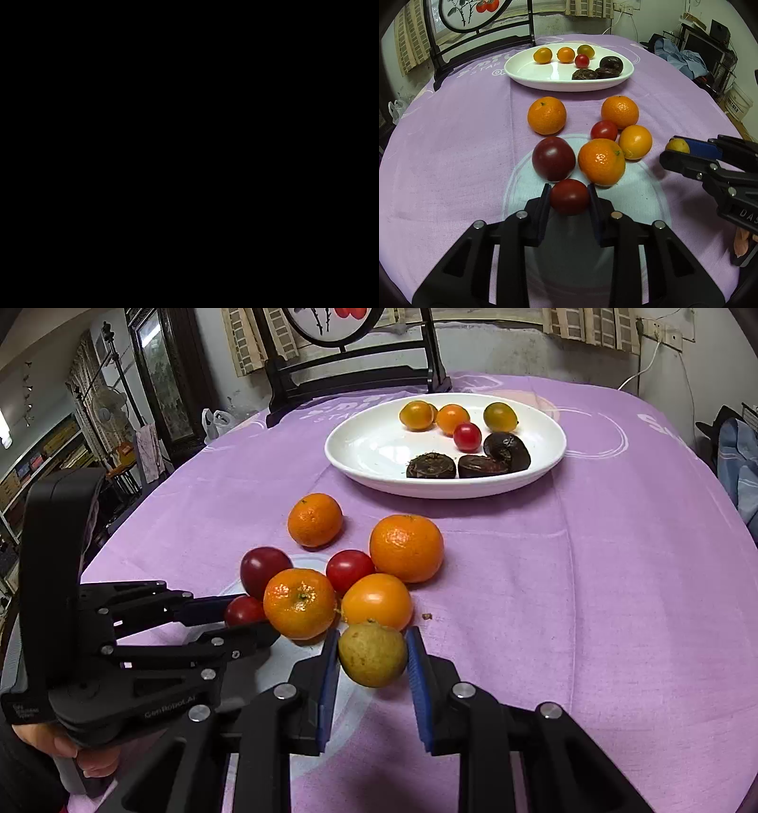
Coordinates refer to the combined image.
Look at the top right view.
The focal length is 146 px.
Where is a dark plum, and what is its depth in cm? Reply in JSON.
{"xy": [553, 159], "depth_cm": 11.0}
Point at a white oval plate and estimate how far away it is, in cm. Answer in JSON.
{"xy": [530, 71], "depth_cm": 25.7}
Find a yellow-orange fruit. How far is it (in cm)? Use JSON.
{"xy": [635, 141], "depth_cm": 12.5}
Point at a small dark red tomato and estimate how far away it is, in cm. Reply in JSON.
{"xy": [569, 200], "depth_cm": 9.8}
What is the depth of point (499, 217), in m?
0.110
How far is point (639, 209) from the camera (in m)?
0.115
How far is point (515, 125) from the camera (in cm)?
17.1
